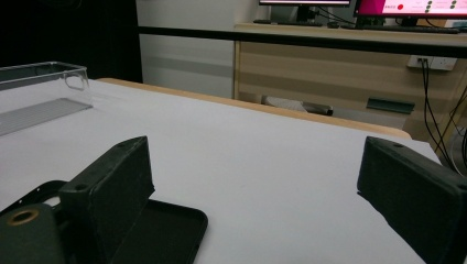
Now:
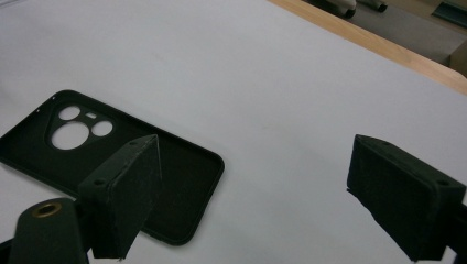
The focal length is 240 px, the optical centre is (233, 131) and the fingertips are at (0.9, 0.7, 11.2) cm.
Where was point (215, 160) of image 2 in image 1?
[198, 216]
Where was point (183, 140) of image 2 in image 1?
[164, 203]
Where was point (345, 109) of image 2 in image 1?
[313, 164]
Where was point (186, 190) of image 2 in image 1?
[171, 249]
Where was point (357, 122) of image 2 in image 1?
[328, 171]
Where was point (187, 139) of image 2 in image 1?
[169, 202]
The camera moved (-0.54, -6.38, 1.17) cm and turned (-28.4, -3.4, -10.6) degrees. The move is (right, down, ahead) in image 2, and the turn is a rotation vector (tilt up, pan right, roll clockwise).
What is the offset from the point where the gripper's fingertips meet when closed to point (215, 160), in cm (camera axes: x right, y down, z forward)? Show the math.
Match in image 1: (198, 216)
Lens distortion: small
Corrected for the turn = (198, 216) rotated by (28.4, 3.4, 10.6) degrees = (210, 88)
Parallax in y = 88 - 160 = -72 px
Pixels from centre = 88 - 131 = -43 px
Depth = (focal length * move down - pixels from centre * move ahead) / parallax = (240 * (-6.38) - (-43) * 1.17) / (-72) = (-1531.2 - (-50.31)) / (-72) = -1480.89 / (-72) = 20.6 cm
Right of the camera = (x - centre x) * depth / focal length = (215 - 233) * 20.6 / 240 = -1.5 cm
Down from the camera = (y - centre y) * depth / focal length = (160 - 131) * 20.6 / 240 = 2.5 cm
From the fingertips = (right, down, depth) - fingertips = (-1.5, 2.5, 20.6) - (0.9, 0.7, 11.2) = (-2.4, 1.8, 9.4) cm
Is that point where the fingertips would close? no
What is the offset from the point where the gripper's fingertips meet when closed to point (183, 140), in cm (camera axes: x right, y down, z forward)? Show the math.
Match in image 1: (164, 203)
Lens distortion: small
Corrected for the turn = (164, 203) rotated by (28.4, 3.4, 10.6) degrees = (179, 69)
Parallax in y = 69 - 140 = -71 px
Pixels from centre = 69 - 131 = -62 px
Depth = (focal length * move down - pixels from centre * move ahead) / parallax = (240 * (-6.38) - (-62) * 1.17) / (-71) = (-1531.2 - (-72.54)) / (-71) = -1458.66 / (-71) = 20.5 cm
Right of the camera = (x - centre x) * depth / focal length = (183 - 233) * 20.5 / 240 = -4.3 cm
Down from the camera = (y - centre y) * depth / focal length = (140 - 131) * 20.5 / 240 = 0.8 cm
From the fingertips = (right, down, depth) - fingertips = (-4.3, 0.8, 20.5) - (0.9, 0.7, 11.2) = (-5.2, 0.1, 9.3) cm
Is that point where the fingertips would close? no
